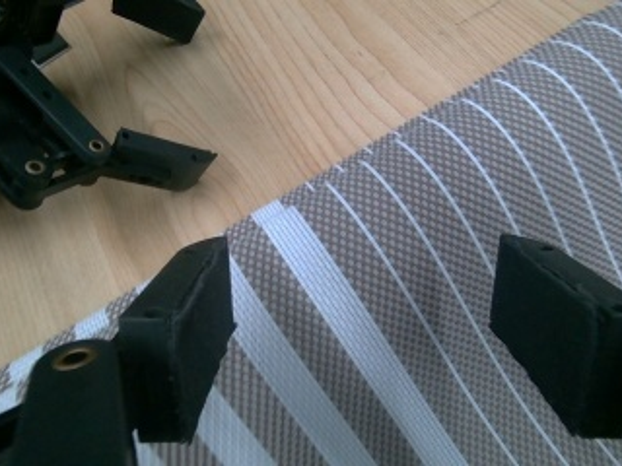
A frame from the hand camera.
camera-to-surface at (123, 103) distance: 0.222 m
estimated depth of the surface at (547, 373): 0.079 m
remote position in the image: not in this picture
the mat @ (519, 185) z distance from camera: 0.149 m
